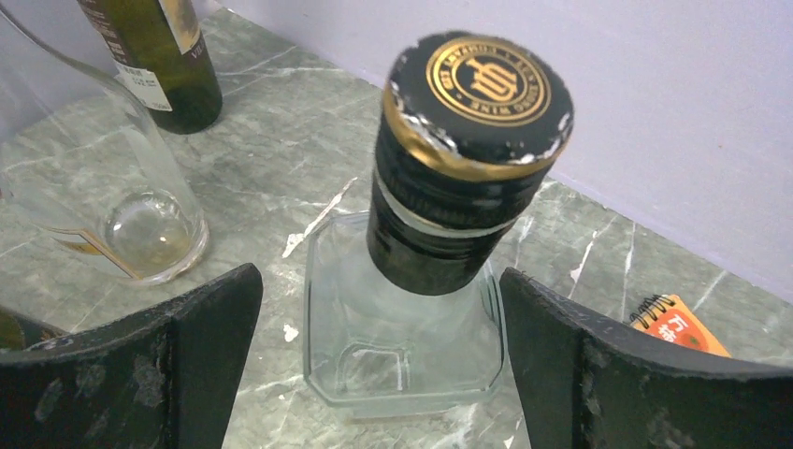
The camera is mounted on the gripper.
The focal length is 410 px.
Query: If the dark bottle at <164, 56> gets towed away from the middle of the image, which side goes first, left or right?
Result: left
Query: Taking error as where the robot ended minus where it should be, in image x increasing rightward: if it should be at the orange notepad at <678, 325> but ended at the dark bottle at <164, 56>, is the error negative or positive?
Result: negative
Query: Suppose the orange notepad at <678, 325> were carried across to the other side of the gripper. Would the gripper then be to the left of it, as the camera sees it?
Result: no
